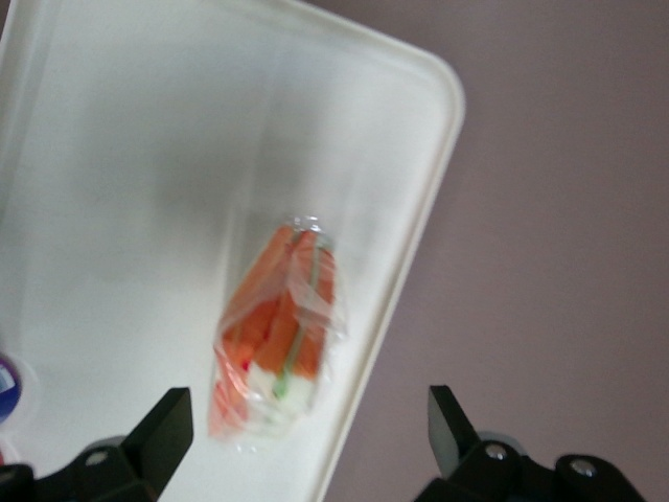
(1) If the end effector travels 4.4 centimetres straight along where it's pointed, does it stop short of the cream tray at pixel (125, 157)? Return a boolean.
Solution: true
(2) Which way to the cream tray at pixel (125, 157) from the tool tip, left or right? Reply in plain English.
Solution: Left, no doubt.
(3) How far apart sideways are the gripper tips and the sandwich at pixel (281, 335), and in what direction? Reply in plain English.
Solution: 1.8 centimetres to the left.
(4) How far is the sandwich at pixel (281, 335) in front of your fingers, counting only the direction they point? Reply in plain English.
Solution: Close to 3.9 centimetres.
